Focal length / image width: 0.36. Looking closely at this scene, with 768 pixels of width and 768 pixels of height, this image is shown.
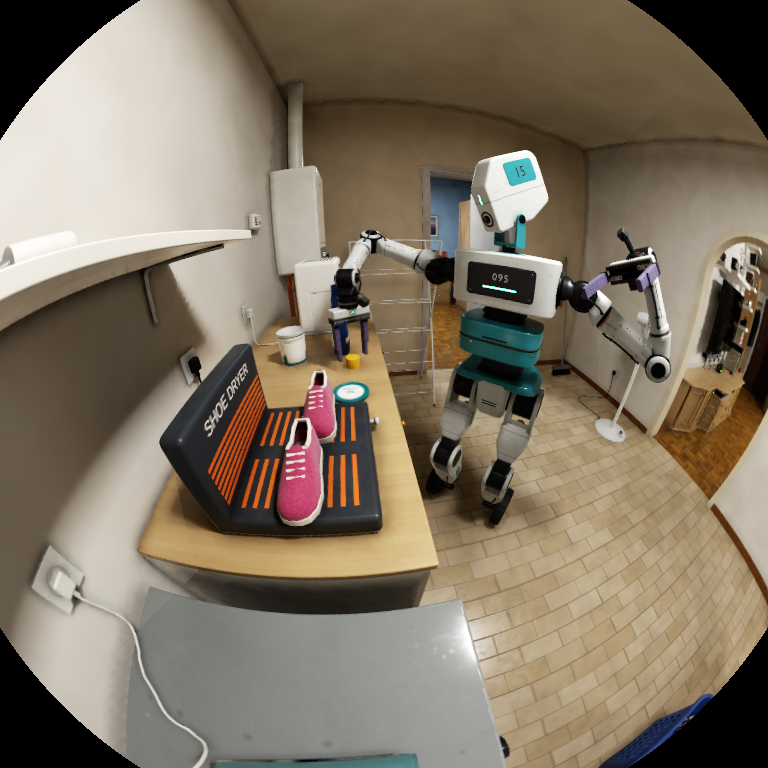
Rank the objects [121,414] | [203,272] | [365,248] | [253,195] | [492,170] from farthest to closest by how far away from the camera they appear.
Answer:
[253,195] > [365,248] > [203,272] > [492,170] > [121,414]

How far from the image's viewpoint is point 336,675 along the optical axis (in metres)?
0.219

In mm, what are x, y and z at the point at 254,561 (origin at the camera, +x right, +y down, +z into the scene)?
(-214, 293, 352)

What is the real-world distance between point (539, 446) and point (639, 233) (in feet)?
7.026

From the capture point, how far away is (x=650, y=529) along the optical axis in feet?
3.100

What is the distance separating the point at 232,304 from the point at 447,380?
2073 mm

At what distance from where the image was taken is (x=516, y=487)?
145.8cm

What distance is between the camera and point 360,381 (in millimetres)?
856

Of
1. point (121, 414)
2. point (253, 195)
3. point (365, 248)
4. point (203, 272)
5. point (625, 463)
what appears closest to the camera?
point (121, 414)

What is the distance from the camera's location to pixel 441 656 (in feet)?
0.796

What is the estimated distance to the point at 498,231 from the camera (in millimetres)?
625

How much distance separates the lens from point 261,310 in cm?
129.5

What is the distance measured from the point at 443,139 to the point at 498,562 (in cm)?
297.1

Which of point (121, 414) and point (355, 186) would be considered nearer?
point (121, 414)

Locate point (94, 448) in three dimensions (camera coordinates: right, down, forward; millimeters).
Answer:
(-508, 113, 277)

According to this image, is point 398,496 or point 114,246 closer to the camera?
point 114,246

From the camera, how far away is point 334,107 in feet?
4.528

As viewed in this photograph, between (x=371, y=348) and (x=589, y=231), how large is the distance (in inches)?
111.70

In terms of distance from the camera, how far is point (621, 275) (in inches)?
16.94

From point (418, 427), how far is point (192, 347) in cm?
163.9

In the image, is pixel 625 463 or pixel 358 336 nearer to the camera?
pixel 358 336

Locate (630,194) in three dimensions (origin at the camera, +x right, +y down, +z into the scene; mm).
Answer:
(2236, -1719, 1317)

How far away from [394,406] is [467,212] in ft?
14.243
